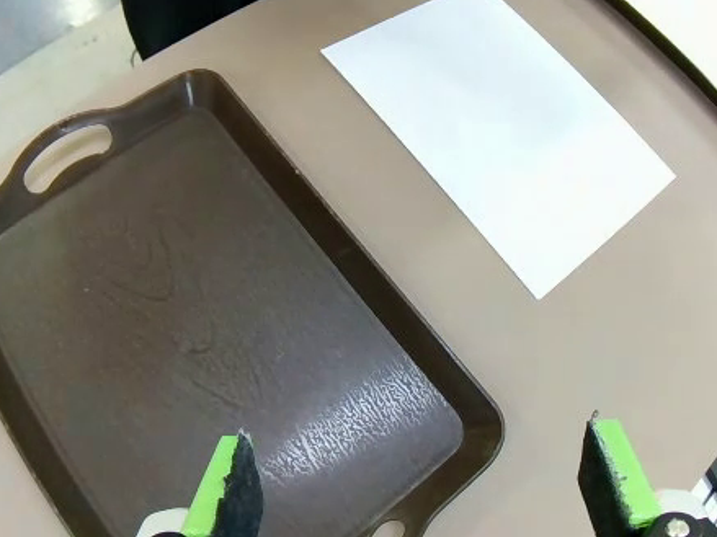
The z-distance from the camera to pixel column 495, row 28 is 55.8cm.
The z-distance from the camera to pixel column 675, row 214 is 50.3cm.
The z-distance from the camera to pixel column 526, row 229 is 47.9cm.
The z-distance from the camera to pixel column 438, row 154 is 49.5cm.
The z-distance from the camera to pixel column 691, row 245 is 49.4cm.
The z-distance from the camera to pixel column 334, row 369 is 41.7cm.
